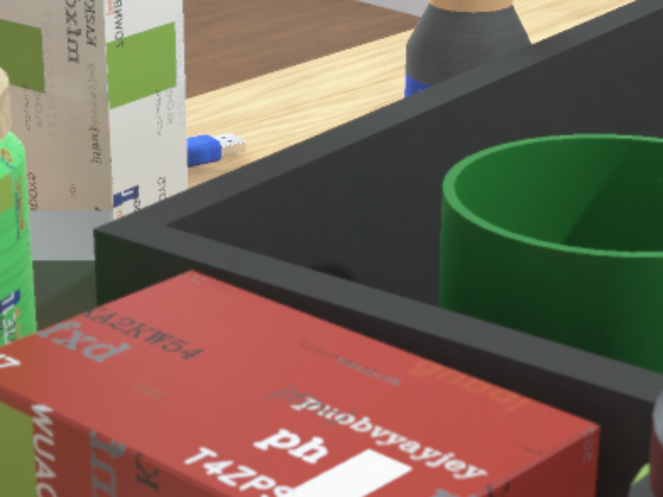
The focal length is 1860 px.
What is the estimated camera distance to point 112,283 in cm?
48.5

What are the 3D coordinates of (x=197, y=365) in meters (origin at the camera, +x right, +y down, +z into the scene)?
(-0.030, 0.026, 0.412)

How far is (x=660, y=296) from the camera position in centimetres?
45.2

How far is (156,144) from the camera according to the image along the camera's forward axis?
63.6 centimetres

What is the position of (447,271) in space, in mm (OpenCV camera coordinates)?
(30, 6, 488)

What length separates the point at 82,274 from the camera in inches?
21.77

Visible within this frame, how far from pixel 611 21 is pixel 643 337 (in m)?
0.240

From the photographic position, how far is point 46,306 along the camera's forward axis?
0.557 metres

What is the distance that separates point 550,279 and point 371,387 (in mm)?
73

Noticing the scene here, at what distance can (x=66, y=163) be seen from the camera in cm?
63.3

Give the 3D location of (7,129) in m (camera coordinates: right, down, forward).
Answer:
(-0.077, -0.029, 0.442)

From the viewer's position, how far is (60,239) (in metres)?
0.567

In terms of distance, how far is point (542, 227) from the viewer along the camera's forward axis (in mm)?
537

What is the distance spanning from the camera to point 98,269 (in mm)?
486
